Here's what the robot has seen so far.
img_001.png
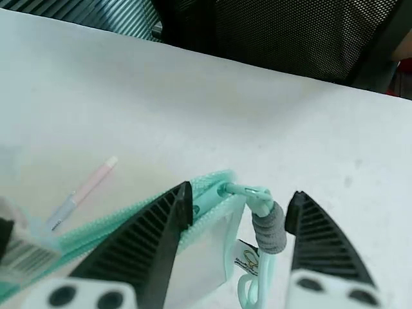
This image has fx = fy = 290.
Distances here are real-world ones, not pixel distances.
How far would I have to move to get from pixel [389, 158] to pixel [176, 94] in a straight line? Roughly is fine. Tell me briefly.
Close to 10 inches.
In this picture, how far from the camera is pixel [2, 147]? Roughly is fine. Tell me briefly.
Approximately 13 inches.
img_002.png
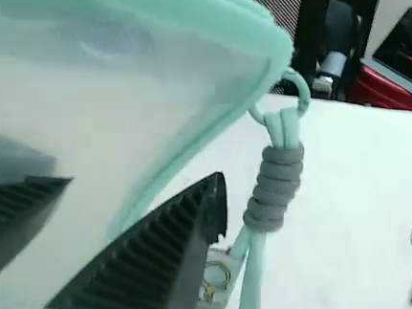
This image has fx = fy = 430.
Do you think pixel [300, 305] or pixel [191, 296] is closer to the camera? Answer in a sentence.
Pixel [191, 296] is nearer.
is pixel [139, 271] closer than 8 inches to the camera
yes
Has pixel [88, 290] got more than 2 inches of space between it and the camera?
yes
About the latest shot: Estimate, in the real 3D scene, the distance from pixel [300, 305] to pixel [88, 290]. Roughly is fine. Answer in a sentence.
That's roughly 8 inches.
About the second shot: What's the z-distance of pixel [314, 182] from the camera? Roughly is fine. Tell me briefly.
About 14 inches.
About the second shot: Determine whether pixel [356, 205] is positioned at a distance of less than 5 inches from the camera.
no
